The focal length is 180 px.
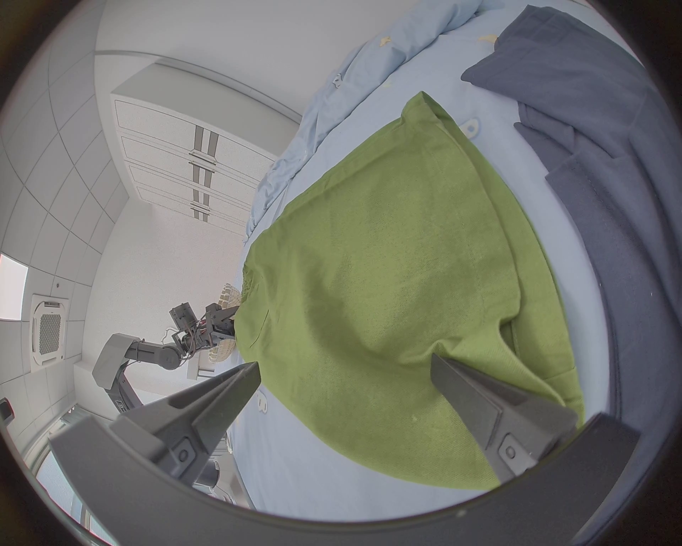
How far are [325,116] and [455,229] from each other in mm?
511

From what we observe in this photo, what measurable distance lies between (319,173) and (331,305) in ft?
1.057

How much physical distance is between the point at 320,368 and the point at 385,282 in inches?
3.04

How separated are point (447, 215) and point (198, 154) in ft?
5.678

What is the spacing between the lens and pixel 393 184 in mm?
133

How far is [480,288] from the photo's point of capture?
8.4cm

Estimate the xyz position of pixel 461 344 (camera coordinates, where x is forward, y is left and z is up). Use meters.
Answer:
(0.077, -0.059, -0.034)

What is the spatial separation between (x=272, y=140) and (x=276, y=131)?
0.377 ft

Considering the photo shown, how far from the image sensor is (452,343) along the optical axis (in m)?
0.083

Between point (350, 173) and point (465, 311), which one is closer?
point (465, 311)

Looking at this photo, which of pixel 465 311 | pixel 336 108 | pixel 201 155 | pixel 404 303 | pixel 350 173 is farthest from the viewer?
pixel 201 155

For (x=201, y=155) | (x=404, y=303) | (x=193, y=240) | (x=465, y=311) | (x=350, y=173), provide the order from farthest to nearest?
(x=193, y=240), (x=201, y=155), (x=350, y=173), (x=404, y=303), (x=465, y=311)

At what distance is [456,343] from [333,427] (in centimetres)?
9.7

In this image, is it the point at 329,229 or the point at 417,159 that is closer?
the point at 417,159

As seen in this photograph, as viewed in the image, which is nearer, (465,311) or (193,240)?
(465,311)

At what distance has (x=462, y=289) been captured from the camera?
0.089 m

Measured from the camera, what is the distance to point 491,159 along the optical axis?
0.297ft

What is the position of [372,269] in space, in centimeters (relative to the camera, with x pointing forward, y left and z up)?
(13.5, -2.3, 0.4)

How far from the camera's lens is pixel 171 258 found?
2.021 metres

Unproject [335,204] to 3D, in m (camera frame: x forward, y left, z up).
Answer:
(0.182, 0.006, 0.071)

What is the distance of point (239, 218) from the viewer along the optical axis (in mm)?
1901

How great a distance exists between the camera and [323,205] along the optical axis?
0.641 ft

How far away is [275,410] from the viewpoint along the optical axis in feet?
0.721
